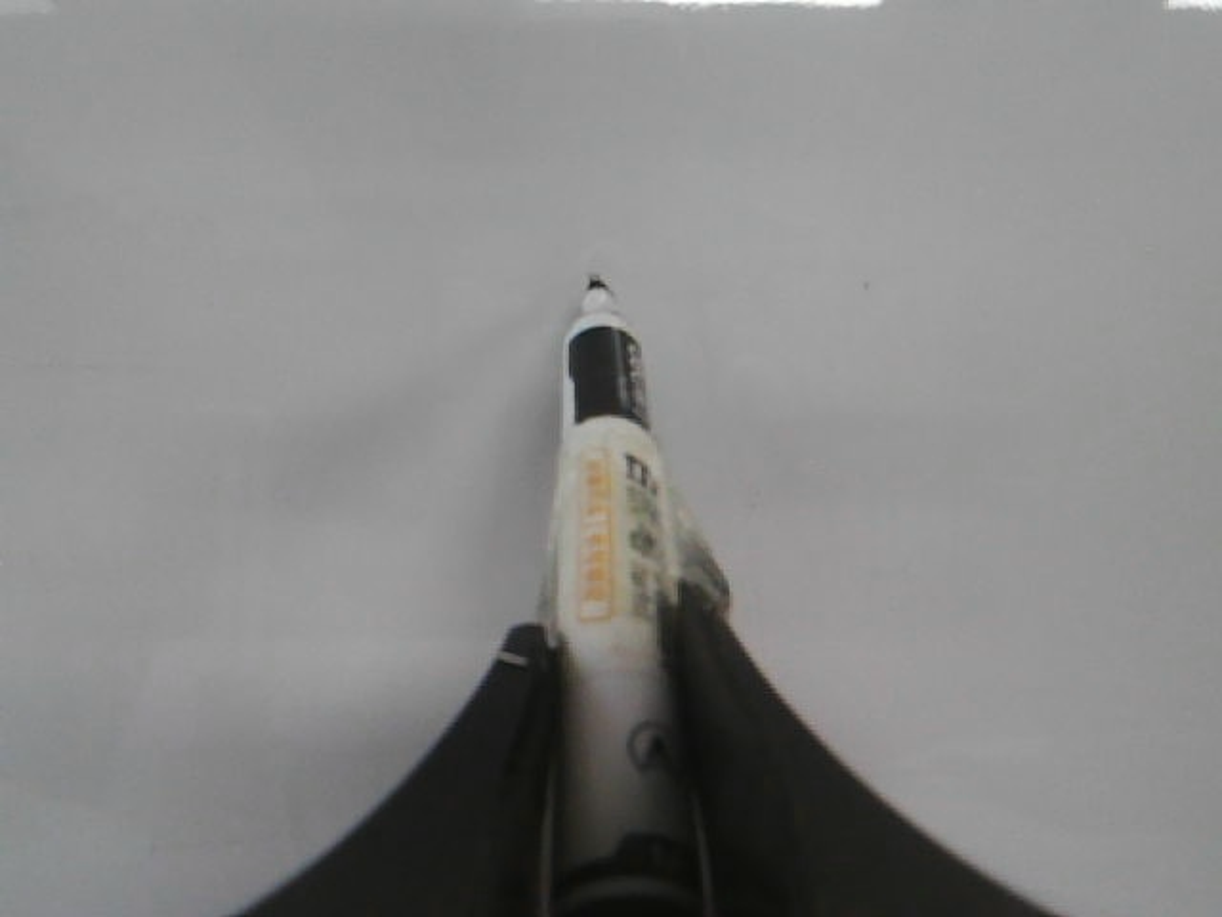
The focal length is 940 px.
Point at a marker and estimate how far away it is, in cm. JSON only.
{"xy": [625, 858], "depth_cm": 9.4}
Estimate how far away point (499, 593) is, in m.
0.237
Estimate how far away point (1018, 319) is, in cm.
21.2
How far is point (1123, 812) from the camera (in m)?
0.265
